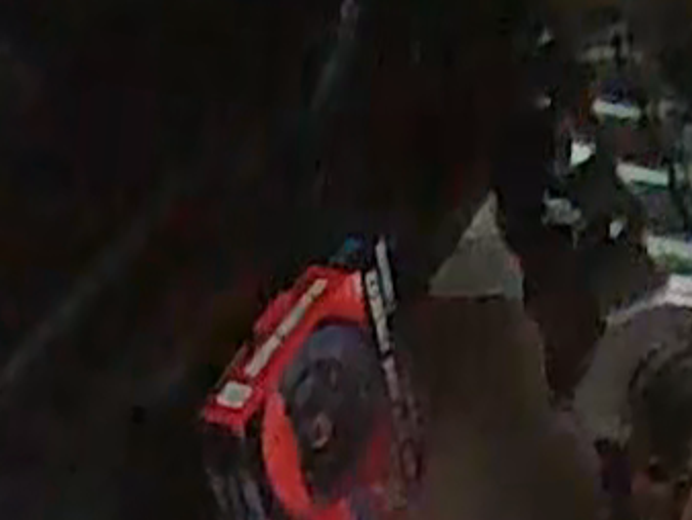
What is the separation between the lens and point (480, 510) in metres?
1.076

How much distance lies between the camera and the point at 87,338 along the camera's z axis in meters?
1.030

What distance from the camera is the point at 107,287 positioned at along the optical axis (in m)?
0.991

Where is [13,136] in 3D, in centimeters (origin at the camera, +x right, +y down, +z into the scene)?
(-16.7, -6.2, 85.5)

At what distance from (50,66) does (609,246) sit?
34.3 cm

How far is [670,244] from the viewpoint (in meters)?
0.906

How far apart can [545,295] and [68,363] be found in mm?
308

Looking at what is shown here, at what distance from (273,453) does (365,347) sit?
0.104 meters

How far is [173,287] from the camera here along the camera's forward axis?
3.283ft

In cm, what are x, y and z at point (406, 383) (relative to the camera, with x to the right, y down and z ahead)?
(4.0, 8.2, 108.2)

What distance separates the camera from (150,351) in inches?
41.53

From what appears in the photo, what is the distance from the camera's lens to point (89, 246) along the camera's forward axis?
95.4 centimetres

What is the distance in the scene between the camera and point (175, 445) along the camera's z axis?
1127mm

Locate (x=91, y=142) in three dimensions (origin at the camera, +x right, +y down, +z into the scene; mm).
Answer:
(-129, -59, 862)

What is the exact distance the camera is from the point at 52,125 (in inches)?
33.03
